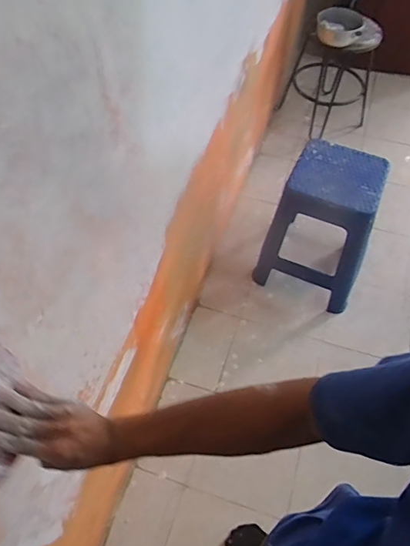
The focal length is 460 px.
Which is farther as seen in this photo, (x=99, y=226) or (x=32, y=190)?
(x=99, y=226)

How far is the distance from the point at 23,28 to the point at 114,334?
561 mm

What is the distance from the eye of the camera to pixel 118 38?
54.8cm

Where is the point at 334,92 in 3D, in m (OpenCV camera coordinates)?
(0.595, -0.831, 2.162)

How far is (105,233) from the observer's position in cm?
68.2

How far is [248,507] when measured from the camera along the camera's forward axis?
1309 millimetres

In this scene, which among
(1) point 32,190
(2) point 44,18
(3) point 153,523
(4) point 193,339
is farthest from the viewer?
(4) point 193,339

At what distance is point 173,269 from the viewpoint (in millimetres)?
1575

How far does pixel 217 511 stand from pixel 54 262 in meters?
1.03

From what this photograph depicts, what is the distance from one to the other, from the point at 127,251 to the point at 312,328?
1.04m

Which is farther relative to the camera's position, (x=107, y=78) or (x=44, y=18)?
(x=107, y=78)

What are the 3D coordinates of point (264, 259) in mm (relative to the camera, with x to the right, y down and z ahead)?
(207, -48, 1617)

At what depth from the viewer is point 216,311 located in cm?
165.1

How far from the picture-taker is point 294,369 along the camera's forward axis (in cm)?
157.7

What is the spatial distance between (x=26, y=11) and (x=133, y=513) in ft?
4.04

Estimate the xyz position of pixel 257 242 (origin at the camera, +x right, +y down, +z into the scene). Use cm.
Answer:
(21.1, -12.2, 189.4)

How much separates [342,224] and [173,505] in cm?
96.0

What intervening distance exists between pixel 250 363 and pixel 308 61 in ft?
4.49

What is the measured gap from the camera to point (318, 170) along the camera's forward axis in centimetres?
144.7

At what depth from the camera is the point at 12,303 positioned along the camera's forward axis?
0.49 m

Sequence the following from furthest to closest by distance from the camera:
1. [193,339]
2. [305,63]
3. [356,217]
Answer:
[305,63]
[193,339]
[356,217]

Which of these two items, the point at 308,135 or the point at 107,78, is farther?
the point at 308,135

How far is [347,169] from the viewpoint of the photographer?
143.0 centimetres
